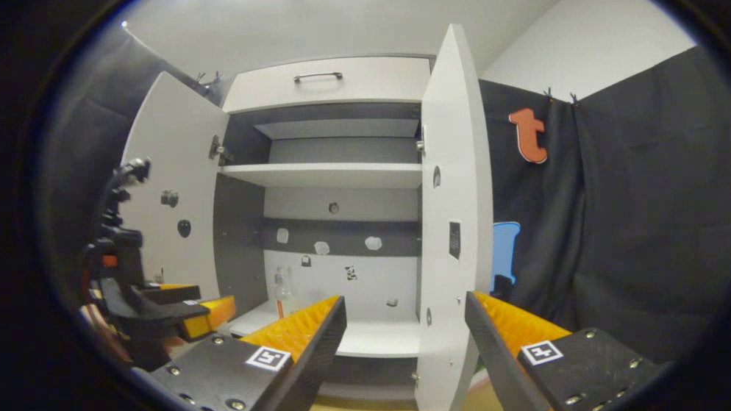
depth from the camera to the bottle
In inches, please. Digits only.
26.9
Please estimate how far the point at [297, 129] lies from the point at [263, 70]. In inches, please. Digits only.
8.9
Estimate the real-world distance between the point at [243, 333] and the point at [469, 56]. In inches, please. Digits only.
29.7
